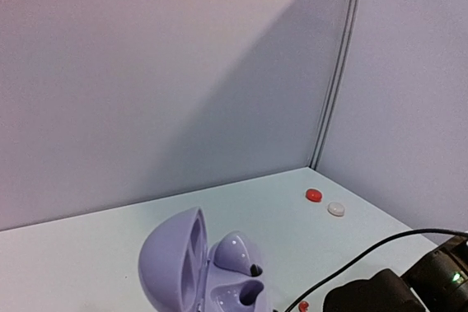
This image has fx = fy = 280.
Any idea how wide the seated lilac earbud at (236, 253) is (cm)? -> 1.5 cm
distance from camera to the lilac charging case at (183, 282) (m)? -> 0.069 m
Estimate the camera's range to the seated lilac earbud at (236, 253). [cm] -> 8.7 cm
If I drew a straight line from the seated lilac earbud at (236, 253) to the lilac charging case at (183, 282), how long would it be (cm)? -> 2.3 cm
